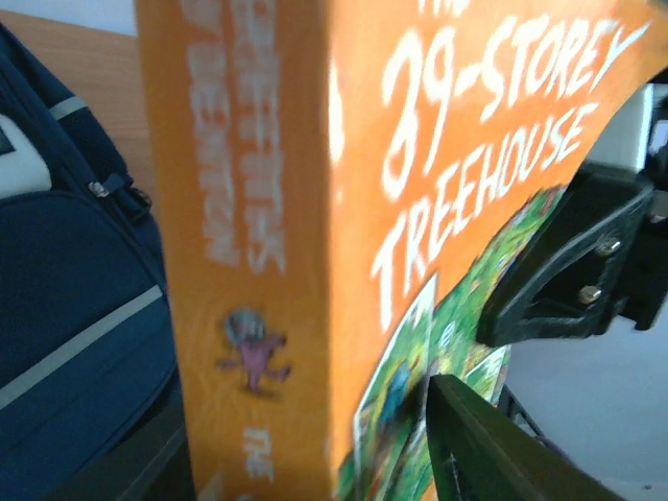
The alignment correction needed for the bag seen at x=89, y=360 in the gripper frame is 14 cm to the left and 9 cm down.
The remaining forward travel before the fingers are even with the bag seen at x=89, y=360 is 12 cm.
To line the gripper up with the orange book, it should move 0 cm to the right and 6 cm up.
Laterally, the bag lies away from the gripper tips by 14 cm to the left.
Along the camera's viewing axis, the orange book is 5 cm out.
